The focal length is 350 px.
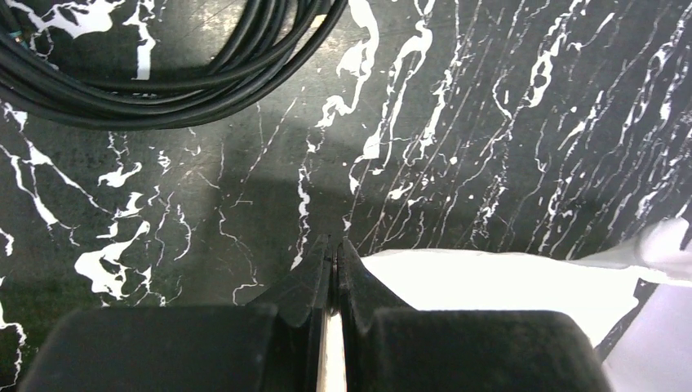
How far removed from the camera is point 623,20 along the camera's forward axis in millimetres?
296

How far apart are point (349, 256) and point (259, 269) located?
0.525 ft

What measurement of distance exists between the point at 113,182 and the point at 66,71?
59mm

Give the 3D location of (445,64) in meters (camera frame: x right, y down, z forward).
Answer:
(0.073, -0.094, 0.245)

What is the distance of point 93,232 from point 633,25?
0.444m

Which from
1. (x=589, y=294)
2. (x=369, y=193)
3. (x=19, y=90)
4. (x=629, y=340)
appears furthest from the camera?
(x=629, y=340)

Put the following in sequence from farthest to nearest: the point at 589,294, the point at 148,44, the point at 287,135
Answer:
the point at 589,294
the point at 287,135
the point at 148,44

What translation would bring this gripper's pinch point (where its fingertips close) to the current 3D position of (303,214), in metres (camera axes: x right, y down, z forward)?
(-0.024, -0.007, 0.103)

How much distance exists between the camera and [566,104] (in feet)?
1.032

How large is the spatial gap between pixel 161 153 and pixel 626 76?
0.406 meters

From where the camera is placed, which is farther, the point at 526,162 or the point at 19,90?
the point at 526,162

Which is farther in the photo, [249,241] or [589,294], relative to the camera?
[589,294]

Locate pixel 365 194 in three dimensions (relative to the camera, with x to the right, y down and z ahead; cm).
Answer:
(2.0, -0.4, 26.8)

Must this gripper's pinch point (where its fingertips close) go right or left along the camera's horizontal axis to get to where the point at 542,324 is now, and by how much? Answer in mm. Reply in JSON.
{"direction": "right", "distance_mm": 21}

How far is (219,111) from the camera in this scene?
175 mm

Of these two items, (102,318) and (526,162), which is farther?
(526,162)

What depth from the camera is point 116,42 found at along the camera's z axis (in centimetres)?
16.4

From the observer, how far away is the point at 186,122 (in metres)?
0.171

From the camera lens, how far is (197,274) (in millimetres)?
239

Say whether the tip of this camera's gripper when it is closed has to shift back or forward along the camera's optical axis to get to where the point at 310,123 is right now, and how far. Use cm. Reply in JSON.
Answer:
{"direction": "forward", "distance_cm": 7.5}

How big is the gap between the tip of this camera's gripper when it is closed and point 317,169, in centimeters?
10.0

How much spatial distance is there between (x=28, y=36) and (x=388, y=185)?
0.220 meters

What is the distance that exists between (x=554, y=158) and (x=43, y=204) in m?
0.402

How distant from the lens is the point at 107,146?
18.3cm

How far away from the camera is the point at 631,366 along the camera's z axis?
69.6cm

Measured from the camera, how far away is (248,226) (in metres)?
0.239

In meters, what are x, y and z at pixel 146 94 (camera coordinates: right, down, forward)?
(-0.090, -0.049, 0.163)
